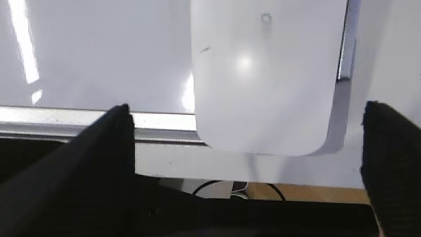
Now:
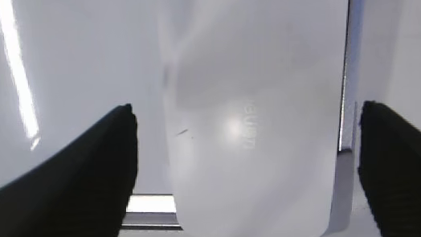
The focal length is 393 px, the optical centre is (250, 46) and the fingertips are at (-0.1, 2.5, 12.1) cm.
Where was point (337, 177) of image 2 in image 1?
[335, 101]
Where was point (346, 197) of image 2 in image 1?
[341, 120]
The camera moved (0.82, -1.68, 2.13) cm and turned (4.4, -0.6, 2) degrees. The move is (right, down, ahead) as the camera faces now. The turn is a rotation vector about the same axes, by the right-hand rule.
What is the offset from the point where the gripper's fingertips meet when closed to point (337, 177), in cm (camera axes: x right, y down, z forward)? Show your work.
Same point in image 1: (335, 101)
Lens distortion: small
Corrected for the turn = (335, 101) rotated by (-4.4, 0.6, -2) degrees = (343, 129)
Shift in y = 129 - 177 = -48 px
Pixels from centre = 129 - 46 = 83 px
Depth = (focal length * move down - pixels from centre * move ahead) / shift = (393 * (-1.68) - 83 * 2.13) / (-48) = (-660.24 - 176.79) / (-48) = -837.03 / (-48) = 17.4 cm
Right of the camera = (x - centre x) * depth / focal length = (337 - 250) * 17.4 / 393 = 3.9 cm
Down from the camera = (y - centre y) * depth / focal length = (177 - 46) * 17.4 / 393 = 5.8 cm
From the fingertips = (right, down, depth) - fingertips = (3.9, 5.8, 17.4) - (-0.1, 2.5, 12.1) = (4.0, 3.3, 5.3) cm
Between the fingers? no
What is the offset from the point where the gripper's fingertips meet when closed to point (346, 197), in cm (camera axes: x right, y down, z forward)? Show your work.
Same point in image 1: (341, 120)
Lens distortion: small
Corrected for the turn = (341, 120) rotated by (-4.4, 0.6, -2) degrees = (350, 149)
Shift in y = 149 - 197 = -48 px
Pixels from centre = 149 - 46 = 103 px
Depth = (focal length * move down - pixels from centre * move ahead) / shift = (393 * (-1.68) - 103 * 2.13) / (-48) = (-660.24 - 219.39) / (-48) = -879.63 / (-48) = 18.3 cm
Right of the camera = (x - centre x) * depth / focal length = (346 - 250) * 18.3 / 393 = 4.5 cm
Down from the camera = (y - centre y) * depth / focal length = (197 - 46) * 18.3 / 393 = 7.0 cm
From the fingertips = (right, down, depth) - fingertips = (4.5, 7.0, 18.3) - (-0.1, 2.5, 12.1) = (4.6, 4.5, 6.2) cm
Between the fingers? no
